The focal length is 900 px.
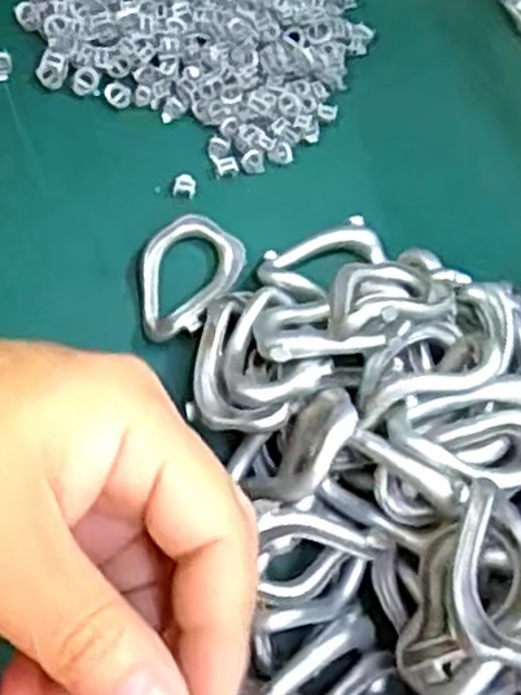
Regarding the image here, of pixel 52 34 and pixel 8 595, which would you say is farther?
pixel 52 34

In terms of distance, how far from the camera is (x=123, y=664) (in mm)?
186

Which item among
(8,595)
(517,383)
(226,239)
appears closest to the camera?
(8,595)

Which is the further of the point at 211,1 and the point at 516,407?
the point at 211,1

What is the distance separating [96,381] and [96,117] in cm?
14.7

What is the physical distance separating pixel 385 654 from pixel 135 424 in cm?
11.5

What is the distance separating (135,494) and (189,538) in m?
0.015

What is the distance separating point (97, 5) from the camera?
312 mm

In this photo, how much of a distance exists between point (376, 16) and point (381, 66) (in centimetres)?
2.1

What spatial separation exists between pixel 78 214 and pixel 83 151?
25 millimetres

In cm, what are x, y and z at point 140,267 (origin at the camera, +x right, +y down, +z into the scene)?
(-4.0, -2.6, 29.4)

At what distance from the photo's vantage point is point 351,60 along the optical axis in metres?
0.333

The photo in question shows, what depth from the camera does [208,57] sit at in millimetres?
312

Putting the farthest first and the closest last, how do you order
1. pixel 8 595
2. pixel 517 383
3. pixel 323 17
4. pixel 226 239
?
pixel 323 17, pixel 226 239, pixel 517 383, pixel 8 595

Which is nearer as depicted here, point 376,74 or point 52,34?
point 52,34

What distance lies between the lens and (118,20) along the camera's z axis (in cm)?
31.0

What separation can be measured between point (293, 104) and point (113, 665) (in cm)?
20.4

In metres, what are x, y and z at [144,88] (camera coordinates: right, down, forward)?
(-0.041, -0.092, 0.312)

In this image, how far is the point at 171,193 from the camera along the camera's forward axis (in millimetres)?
308

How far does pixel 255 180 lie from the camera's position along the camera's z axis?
31.3 cm

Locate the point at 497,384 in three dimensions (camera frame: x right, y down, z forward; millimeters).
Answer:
(64, 9, 256)

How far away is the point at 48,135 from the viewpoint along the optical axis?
308 mm

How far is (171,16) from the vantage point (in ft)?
1.019
